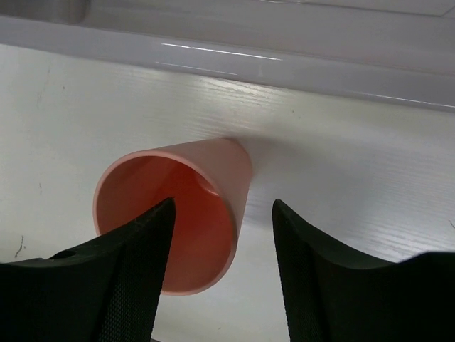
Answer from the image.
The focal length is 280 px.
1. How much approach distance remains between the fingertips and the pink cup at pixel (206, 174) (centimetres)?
0.5 cm
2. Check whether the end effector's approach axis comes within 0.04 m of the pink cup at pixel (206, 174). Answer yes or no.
yes
